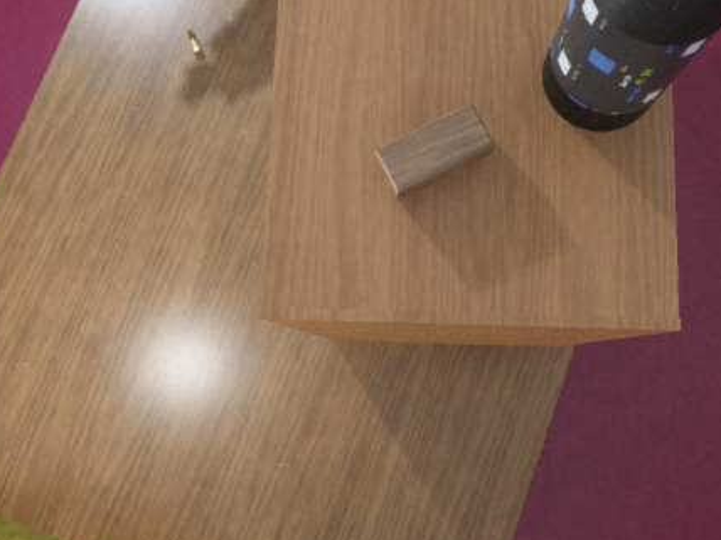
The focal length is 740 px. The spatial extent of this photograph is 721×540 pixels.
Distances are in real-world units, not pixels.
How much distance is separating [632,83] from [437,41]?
17.2 centimetres

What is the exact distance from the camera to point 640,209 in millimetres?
541

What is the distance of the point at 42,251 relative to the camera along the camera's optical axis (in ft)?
3.60

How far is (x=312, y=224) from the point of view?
0.56m

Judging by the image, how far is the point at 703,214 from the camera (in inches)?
70.71

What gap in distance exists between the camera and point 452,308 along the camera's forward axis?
54.3 centimetres

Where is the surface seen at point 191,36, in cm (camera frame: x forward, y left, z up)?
(111.4, 25.1, 35.0)

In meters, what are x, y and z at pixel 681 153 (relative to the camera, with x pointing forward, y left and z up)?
(1.819, -0.811, 0.293)

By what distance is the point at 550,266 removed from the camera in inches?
21.29

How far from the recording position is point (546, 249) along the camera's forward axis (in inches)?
21.36

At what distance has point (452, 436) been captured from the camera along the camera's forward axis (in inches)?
40.21

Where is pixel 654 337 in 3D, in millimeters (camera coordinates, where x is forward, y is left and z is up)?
(1769, -713, -164)

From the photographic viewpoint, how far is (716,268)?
5.831 feet

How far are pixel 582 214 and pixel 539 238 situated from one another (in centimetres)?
3.7
